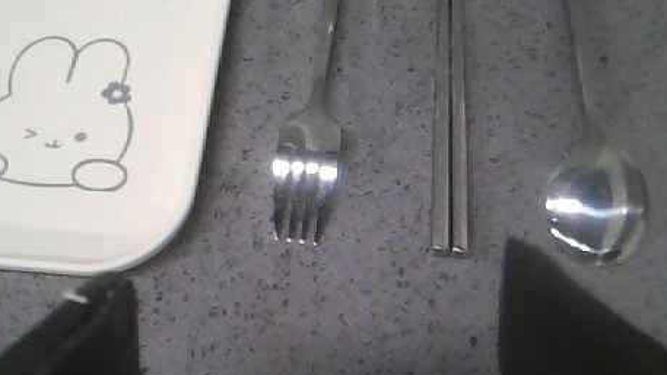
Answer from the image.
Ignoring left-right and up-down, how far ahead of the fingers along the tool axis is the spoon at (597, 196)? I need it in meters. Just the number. 0.150
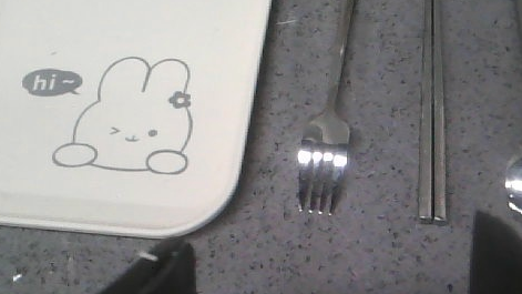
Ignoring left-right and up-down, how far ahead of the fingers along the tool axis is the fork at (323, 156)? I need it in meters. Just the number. 0.158
